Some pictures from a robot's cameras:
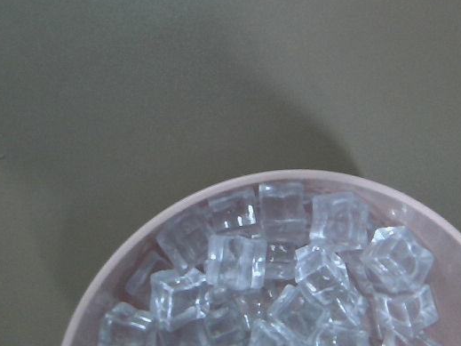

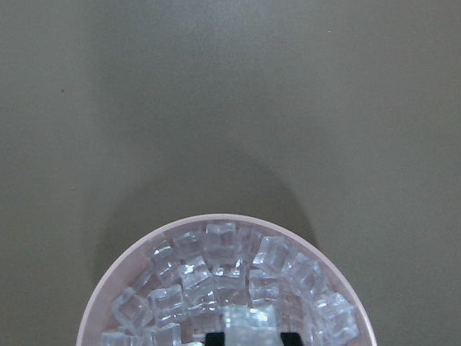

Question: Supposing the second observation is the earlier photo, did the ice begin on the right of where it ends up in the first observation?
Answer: no

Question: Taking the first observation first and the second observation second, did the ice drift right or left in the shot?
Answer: left

